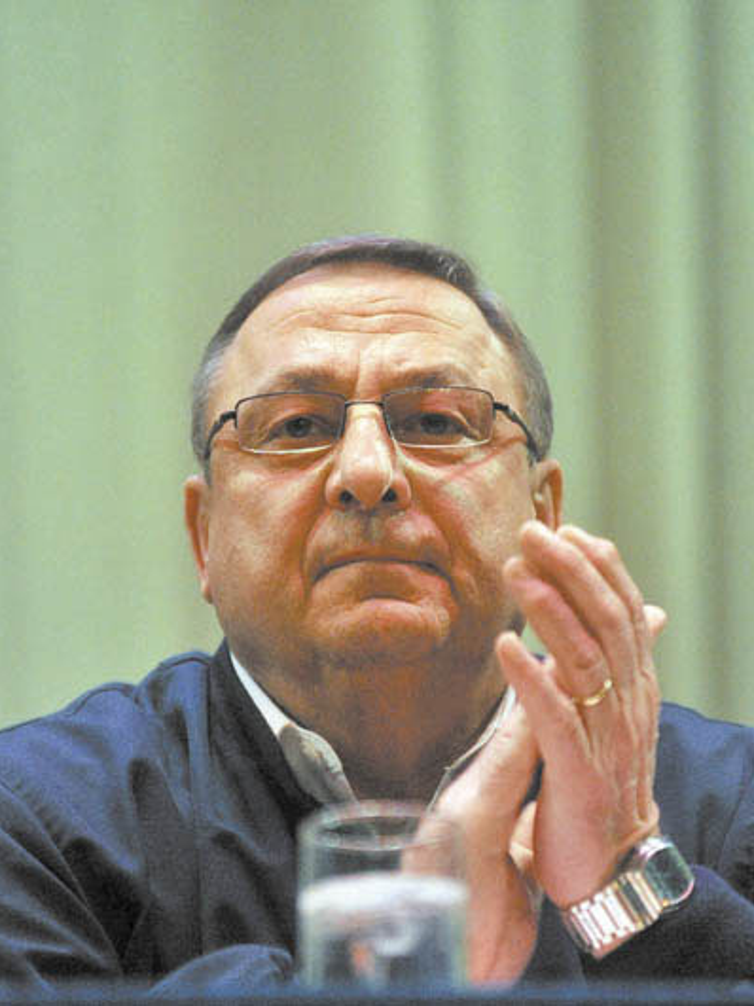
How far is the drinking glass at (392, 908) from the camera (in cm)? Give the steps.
Opposite edges: (382, 802), (382, 991)
Real size ≈ 6.9 cm
Size in the image = 991 - 802 = 189 px
Focal length ≈ 8330 px
Depth = focal length × real size / size in the image = 8330 × 6.9 / 189 = 304.1 cm
